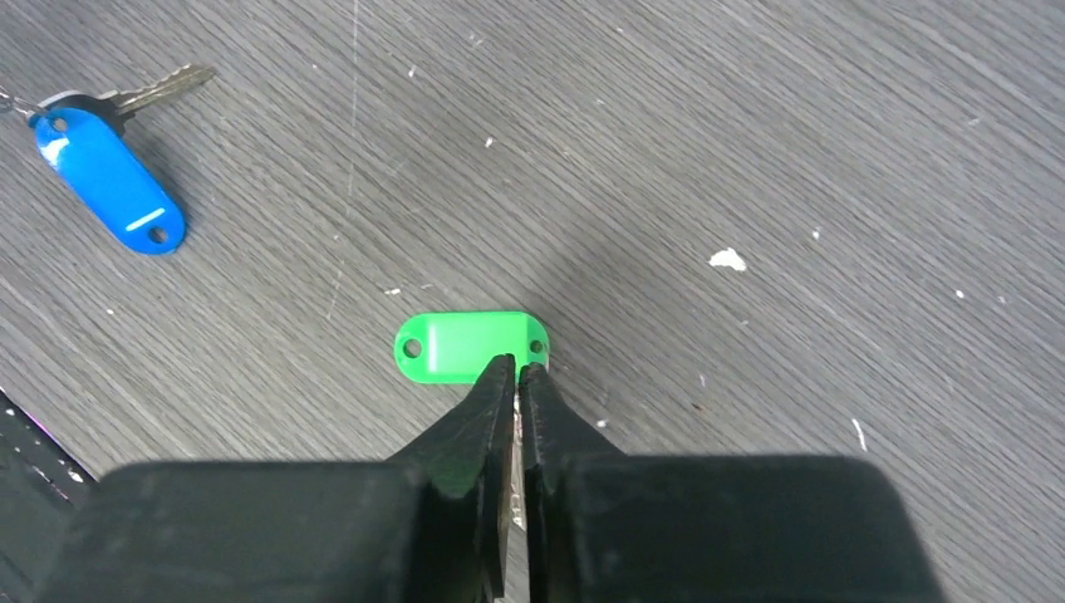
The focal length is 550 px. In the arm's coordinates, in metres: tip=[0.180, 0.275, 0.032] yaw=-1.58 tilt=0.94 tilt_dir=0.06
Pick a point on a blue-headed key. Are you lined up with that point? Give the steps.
Blue-headed key: pixel (79, 119)
Where the gripper would land if lowered vertically: (522, 370)
Error right in the picture ~ -0.127 m
Error up in the picture ~ 0.074 m
Picture right, in the arm's axes = (cos(yaw), sin(yaw)) = (cos(-1.58), sin(-1.58)) = (-0.009, -1.000)
Picture up, in the arm's axes = (-sin(yaw), cos(yaw)) = (1.000, -0.009)
Move = error right * picture right + error up * picture up = -0.127 * (-0.009, -1.000) + 0.074 * (1.000, -0.009) = (0.075, 0.126) m
Target = tip + move = (0.180, 0.275) + (0.075, 0.126) = (0.255, 0.401) m
Length of the move = sqrt(0.075**2 + 0.126**2) = 0.147 m
Lined up (within 0.02 m)? 0.147 >= 0.02, so no
